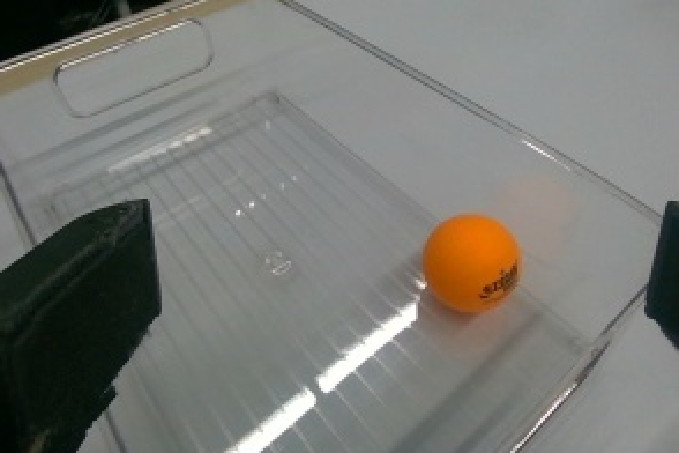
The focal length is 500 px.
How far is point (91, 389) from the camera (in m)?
0.067
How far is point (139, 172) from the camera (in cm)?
29.7
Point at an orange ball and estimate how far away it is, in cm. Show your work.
Position in the image: (472, 262)
Opposite edges: (472, 213), (472, 313)
Apparent size = 313 - 213 = 100 px
True size ≈ 4.0 cm
Depth = focal length · true size / apparent size = 500 · 4.0 / 100 = 20.0 cm
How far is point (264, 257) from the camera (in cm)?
25.0
